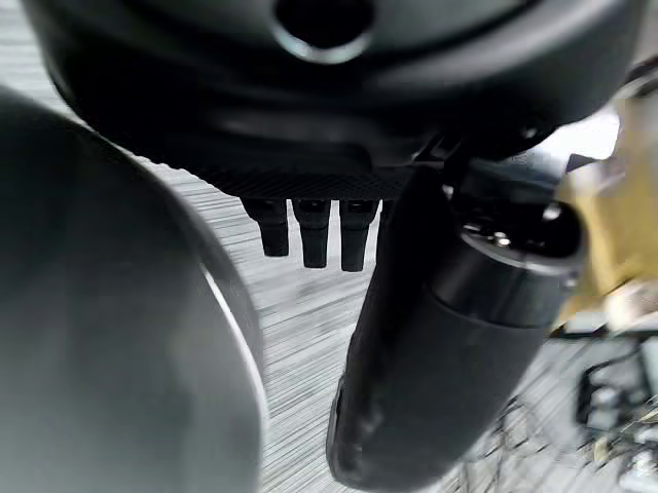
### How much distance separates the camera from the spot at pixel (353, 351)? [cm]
9.0

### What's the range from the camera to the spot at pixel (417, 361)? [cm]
7.1

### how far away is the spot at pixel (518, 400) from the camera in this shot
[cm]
87.8

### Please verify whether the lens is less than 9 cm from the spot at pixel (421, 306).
Yes.

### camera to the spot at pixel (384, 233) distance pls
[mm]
78

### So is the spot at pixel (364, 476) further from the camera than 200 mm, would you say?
No.

